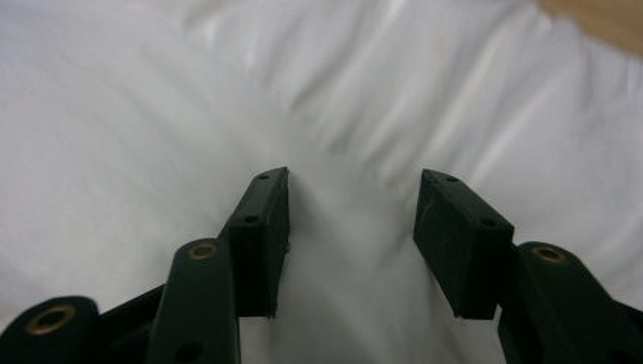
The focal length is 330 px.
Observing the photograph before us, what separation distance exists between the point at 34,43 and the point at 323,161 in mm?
181

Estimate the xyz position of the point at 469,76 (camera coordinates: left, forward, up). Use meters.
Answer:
(-0.077, 0.171, 0.055)

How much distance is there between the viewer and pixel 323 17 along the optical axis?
181 millimetres

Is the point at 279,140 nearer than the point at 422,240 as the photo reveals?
No

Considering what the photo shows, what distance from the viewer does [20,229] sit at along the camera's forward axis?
0.139 meters

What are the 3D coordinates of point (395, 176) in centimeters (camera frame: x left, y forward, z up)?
(-3.4, 15.1, 0.2)

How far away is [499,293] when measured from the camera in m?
0.073

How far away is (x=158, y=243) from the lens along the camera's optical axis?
139 mm

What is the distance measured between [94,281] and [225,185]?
64 millimetres

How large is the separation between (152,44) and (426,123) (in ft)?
0.508

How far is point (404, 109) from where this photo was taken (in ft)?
0.541

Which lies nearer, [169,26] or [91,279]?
[91,279]

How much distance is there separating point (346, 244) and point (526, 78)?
0.436 feet

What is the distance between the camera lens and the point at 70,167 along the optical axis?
152mm

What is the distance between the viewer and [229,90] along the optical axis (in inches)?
6.69

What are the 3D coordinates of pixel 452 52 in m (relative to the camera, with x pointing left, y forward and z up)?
(-0.070, 0.175, 0.069)

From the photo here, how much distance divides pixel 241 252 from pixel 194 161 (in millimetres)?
95

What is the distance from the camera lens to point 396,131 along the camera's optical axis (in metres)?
0.162

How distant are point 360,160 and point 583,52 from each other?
140 mm

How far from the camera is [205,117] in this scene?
0.536ft
